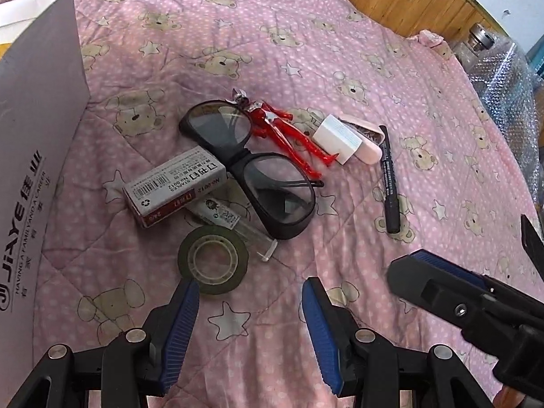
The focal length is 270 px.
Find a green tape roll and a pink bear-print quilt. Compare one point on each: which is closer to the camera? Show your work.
Green tape roll: at (201, 237), depth ≈ 18.7 cm
Pink bear-print quilt: at (179, 26), depth ≈ 30.0 cm
Comparison: 18.7 < 30.0
Closer to the camera: green tape roll
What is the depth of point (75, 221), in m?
0.177
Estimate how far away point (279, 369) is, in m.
0.171
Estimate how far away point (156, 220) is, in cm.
18.1
